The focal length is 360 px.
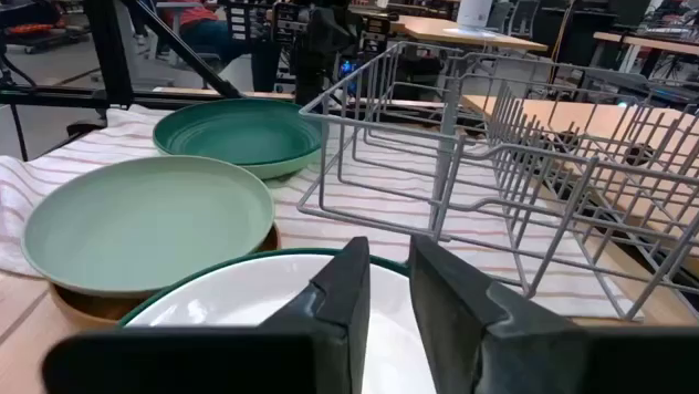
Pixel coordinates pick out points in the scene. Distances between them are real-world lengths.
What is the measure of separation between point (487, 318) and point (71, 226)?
35.7 centimetres

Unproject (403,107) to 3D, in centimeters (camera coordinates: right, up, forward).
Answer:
(12.3, 20.4, 82.3)

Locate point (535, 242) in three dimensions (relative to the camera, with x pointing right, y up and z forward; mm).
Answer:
(222, -55, 422)

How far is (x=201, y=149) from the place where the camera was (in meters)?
0.513

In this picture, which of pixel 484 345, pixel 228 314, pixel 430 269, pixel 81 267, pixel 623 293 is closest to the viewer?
pixel 484 345

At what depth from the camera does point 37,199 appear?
0.400 metres

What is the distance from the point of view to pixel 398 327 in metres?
0.247

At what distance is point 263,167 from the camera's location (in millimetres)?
437

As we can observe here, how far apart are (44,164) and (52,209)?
9.25 inches

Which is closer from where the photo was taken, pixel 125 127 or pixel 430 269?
pixel 430 269

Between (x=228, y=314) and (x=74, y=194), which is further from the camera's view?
(x=74, y=194)

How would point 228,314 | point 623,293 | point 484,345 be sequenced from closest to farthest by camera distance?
1. point 484,345
2. point 228,314
3. point 623,293

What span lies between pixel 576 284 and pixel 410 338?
23.1 cm

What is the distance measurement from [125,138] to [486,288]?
634mm

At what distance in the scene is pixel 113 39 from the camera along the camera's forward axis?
26.36 inches

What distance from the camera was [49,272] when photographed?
9.65 inches

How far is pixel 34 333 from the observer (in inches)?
10.29

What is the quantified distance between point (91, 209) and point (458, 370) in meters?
0.361

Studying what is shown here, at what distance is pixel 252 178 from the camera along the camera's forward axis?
343mm

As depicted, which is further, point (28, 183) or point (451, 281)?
point (28, 183)

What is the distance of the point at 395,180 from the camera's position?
532 millimetres

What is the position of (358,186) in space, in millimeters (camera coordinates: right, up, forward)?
(13, 14, 493)

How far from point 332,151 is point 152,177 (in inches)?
11.96
